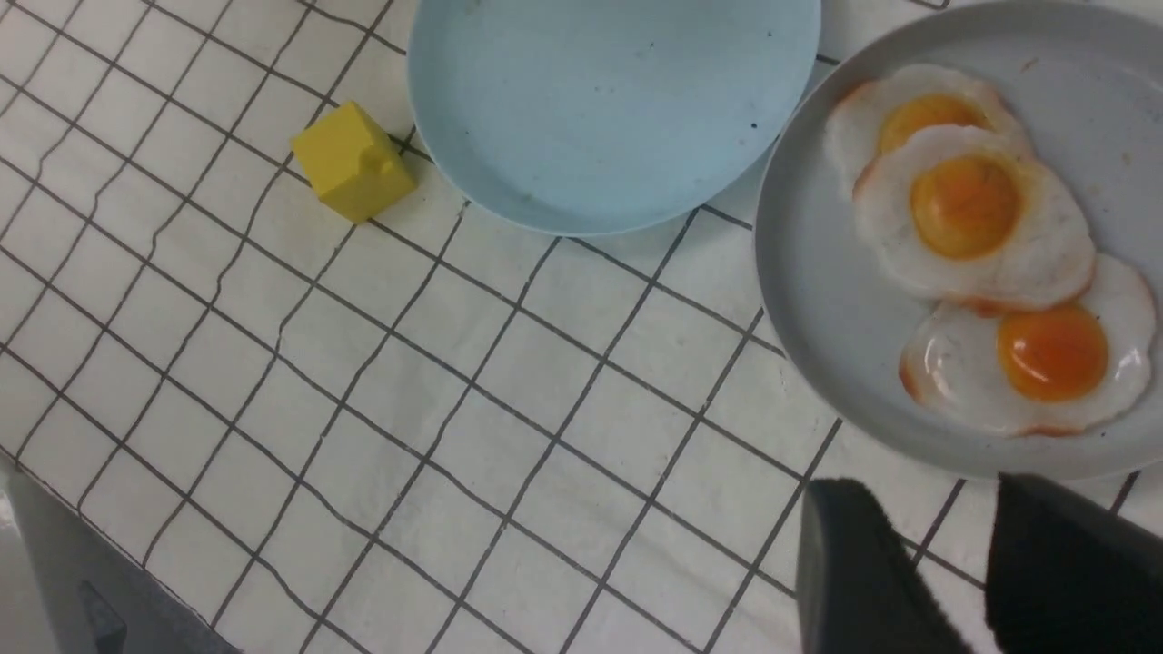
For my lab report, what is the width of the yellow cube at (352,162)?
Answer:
about 4.2 centimetres
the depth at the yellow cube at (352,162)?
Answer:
about 36.8 centimetres
